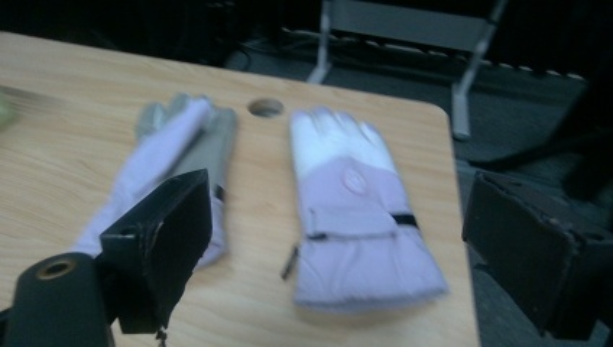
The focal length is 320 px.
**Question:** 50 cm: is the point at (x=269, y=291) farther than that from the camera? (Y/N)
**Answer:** N

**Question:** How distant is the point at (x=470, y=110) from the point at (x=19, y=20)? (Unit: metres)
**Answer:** 1.951 m

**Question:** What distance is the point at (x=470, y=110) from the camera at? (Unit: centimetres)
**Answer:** 157.3 cm

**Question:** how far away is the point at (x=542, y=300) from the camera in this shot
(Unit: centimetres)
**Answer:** 6.7 cm

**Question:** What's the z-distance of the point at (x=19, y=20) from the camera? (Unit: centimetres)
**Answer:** 116.4 cm

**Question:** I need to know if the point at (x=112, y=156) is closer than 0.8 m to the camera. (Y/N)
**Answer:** Y

